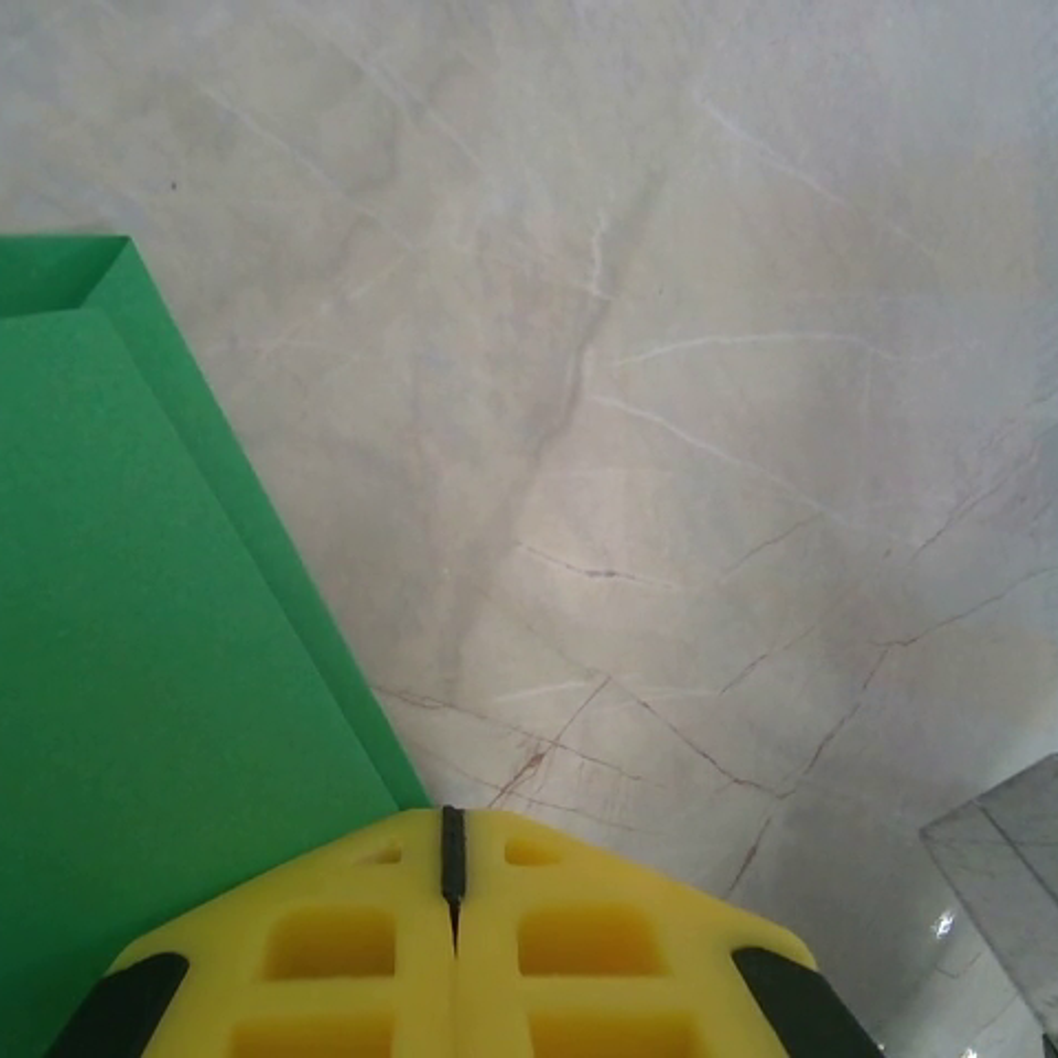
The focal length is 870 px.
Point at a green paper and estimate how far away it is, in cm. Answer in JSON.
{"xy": [120, 732], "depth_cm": 6.7}
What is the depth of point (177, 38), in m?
0.067
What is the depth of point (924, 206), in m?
0.135
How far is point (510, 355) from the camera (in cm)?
9.1
